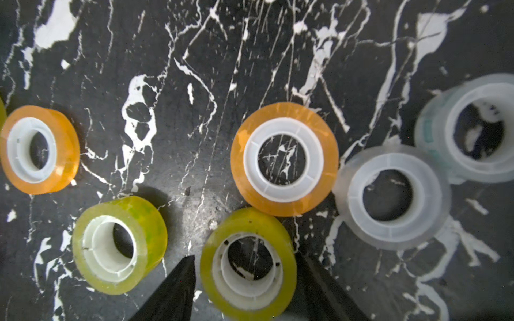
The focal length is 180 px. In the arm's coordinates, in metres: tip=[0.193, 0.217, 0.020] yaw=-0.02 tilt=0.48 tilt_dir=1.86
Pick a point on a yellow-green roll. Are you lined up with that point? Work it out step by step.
Yellow-green roll: pixel (248, 221)
Going straight down, the gripper lands at: (253, 256)
Offset right in the image ≈ 0.000 m
Offset up in the image ≈ 0.025 m
Image right, in the arm's axes = (cos(yaw), sin(yaw)) = (cos(-0.02), sin(-0.02)) = (1.000, -0.020)
Image up, in the arm's axes = (-sin(yaw), cos(yaw)) = (0.020, 1.000)
Move = offset right × image right + offset up × image up = 0.000 × (1.000, -0.020) + 0.025 × (0.020, 1.000) = (0.001, 0.025) m
Goal = tip + move = (0.193, 0.217) + (0.001, 0.025) = (0.194, 0.242) m
Distance to move = √(0.001² + 0.025²) = 0.025 m
Lined up (within 0.02 m)? 0.025 ≥ 0.02, so no
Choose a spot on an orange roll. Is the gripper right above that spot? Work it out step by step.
Orange roll: pixel (284, 110)
Going straight down, the gripper lands at: (253, 256)
Offset right in the image ≈ 0.017 m
Offset up in the image ≈ 0.075 m
Image right, in the arm's axes = (cos(yaw), sin(yaw)) = (cos(-0.02), sin(-0.02)) = (1.000, -0.020)
Image up, in the arm's axes = (-sin(yaw), cos(yaw)) = (0.020, 1.000)
Move = offset right × image right + offset up × image up = 0.017 × (1.000, -0.020) + 0.075 × (0.020, 1.000) = (0.019, 0.075) m
Goal = tip + move = (0.193, 0.217) + (0.019, 0.075) = (0.212, 0.292) m
Distance to move = √(0.019² + 0.075²) = 0.077 m
Lined up (within 0.02 m)? 0.077 ≥ 0.02, so no
